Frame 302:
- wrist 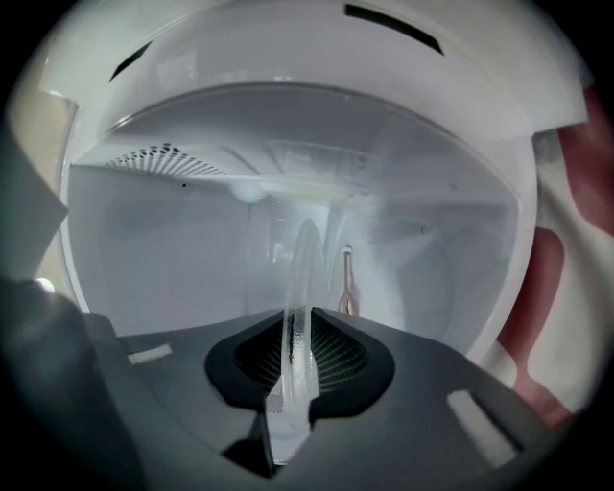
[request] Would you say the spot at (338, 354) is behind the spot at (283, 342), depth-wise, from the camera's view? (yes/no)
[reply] no
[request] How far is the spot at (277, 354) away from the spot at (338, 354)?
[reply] 43 millimeters
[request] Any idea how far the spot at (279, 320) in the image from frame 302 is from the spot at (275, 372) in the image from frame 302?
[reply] 35 millimeters
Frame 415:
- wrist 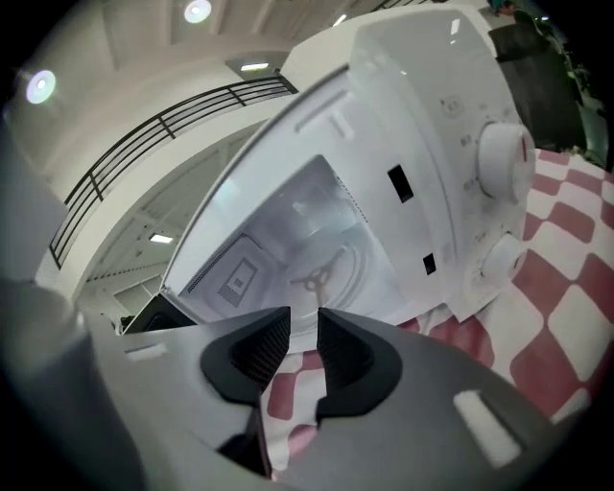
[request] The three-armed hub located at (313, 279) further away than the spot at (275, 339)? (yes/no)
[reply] yes
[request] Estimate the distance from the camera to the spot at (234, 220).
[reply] 99 millimeters
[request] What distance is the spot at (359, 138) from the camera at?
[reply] 68 millimeters
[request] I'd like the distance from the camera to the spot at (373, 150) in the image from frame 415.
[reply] 70 millimeters
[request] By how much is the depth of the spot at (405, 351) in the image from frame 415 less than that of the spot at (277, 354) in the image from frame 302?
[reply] 36 millimeters
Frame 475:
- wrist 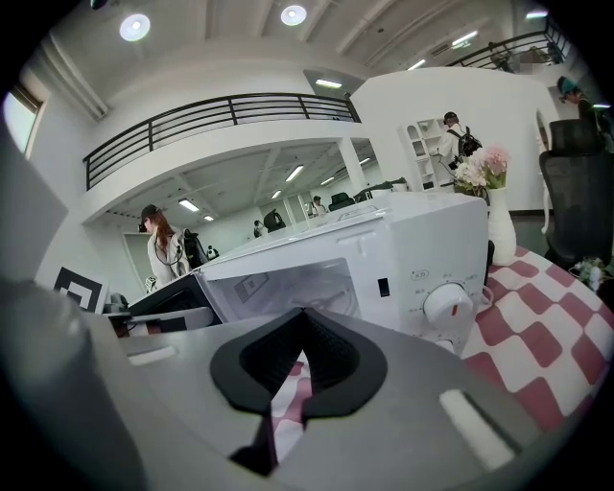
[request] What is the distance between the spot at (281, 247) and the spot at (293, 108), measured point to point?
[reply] 3138 millimeters
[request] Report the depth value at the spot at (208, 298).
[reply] 260 millimeters
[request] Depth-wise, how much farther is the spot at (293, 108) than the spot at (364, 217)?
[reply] 1983 millimeters
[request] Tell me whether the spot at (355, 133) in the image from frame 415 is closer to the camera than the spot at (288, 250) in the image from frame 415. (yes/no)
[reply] yes
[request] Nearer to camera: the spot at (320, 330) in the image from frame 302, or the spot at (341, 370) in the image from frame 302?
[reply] the spot at (341, 370) in the image from frame 302
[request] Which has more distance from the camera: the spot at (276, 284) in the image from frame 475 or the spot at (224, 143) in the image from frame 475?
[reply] the spot at (224, 143) in the image from frame 475
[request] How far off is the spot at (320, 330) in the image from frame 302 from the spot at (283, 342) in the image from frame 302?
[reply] 30 millimeters
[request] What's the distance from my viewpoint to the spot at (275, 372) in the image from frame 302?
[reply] 74 millimeters
